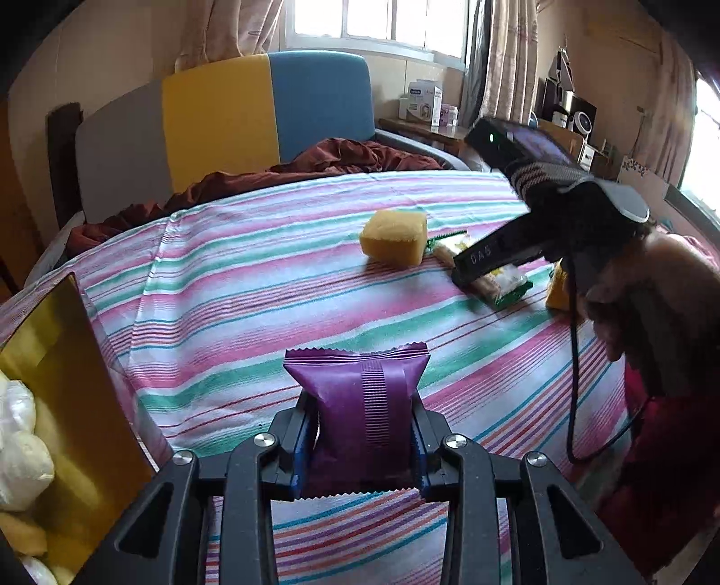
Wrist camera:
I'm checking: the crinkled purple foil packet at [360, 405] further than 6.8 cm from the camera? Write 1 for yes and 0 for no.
1
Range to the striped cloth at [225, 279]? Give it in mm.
234 mm.
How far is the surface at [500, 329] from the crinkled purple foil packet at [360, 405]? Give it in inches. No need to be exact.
7 in.
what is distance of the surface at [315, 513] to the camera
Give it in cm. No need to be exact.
11 cm.
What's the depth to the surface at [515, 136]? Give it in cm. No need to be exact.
12 cm.
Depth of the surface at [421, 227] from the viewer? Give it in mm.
249 mm.
